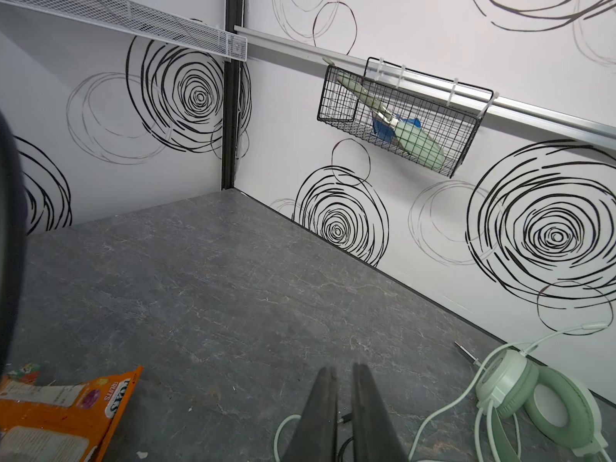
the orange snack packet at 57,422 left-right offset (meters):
left by 0.27
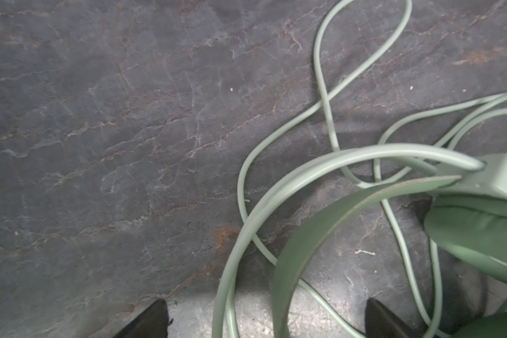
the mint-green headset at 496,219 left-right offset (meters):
right by 0.10
